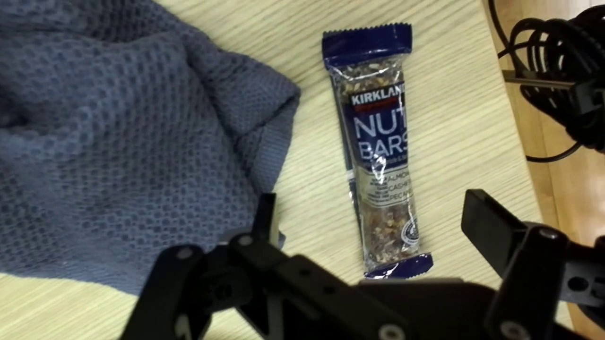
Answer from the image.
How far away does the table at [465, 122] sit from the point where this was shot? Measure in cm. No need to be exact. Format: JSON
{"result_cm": 21}

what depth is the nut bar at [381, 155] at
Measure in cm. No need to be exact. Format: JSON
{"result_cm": 20}

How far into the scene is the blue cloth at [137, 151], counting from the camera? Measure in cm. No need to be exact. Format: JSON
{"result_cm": 16}

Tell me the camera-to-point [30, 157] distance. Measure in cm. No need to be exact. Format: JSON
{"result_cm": 15}

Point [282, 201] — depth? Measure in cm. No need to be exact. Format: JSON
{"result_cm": 22}

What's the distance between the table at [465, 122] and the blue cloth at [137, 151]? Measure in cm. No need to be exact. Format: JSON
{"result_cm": 19}

